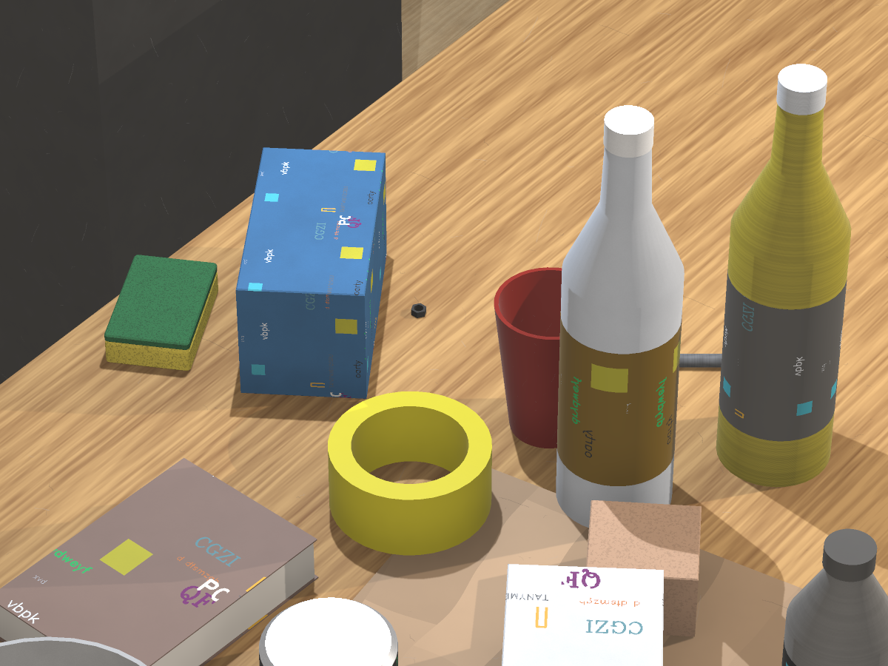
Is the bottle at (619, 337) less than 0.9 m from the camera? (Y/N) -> N
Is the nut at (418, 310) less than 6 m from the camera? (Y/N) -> Y
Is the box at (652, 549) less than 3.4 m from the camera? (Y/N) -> Y
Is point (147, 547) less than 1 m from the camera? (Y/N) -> N
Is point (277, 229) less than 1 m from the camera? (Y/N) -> N
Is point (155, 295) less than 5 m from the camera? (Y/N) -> Y
